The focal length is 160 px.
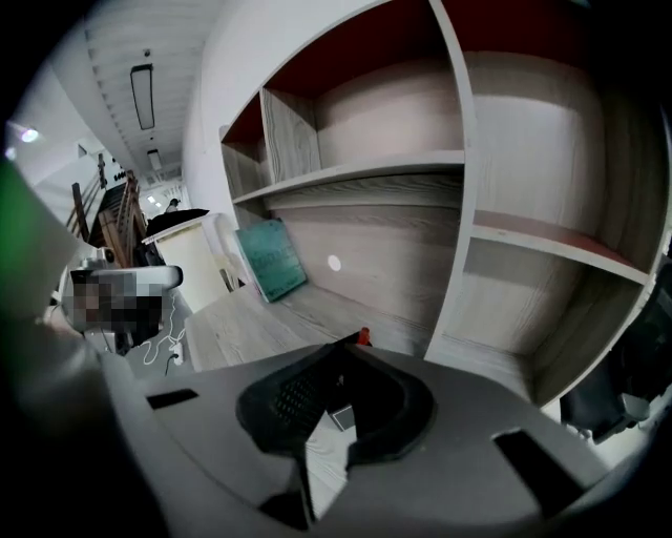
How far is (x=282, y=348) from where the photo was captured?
1.130 ft

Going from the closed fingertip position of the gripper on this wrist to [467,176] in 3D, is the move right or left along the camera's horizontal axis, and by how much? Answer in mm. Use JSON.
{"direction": "right", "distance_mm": 117}

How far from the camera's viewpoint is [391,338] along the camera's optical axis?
338 mm

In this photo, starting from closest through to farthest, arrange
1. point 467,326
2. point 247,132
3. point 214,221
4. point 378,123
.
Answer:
point 378,123 < point 467,326 < point 247,132 < point 214,221

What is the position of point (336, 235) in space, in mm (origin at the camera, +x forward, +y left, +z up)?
(412, 9, 85)

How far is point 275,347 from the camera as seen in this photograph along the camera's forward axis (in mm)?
348

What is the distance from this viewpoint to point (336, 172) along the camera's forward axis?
0.607 ft

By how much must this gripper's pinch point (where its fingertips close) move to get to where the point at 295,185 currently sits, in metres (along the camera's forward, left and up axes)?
(0.149, 0.071, 0.199)

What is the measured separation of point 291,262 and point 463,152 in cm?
54.7

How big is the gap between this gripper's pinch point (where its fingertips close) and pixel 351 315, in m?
0.327

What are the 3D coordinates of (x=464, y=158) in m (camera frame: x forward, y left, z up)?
(0.098, -0.106, 0.094)

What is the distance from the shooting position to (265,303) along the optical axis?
50.8cm

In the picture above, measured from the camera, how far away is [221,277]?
2.960ft

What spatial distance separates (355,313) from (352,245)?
0.611ft

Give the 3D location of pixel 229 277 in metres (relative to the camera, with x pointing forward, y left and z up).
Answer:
(1.211, 0.958, -0.084)

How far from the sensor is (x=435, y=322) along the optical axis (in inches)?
12.82

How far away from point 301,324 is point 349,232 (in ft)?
0.891

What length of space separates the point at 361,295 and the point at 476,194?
1.232 feet

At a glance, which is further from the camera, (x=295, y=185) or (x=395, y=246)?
(x=395, y=246)

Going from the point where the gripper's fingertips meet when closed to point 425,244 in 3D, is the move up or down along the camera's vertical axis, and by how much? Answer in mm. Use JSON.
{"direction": "up", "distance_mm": 98}

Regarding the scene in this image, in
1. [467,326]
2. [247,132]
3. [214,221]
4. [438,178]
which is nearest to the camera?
[438,178]

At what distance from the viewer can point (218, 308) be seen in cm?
50.1

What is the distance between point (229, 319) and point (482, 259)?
67.3cm

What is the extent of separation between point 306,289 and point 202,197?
1890 mm

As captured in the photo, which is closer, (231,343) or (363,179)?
(363,179)

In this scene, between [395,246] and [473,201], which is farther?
[395,246]

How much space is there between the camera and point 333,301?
19.13 inches
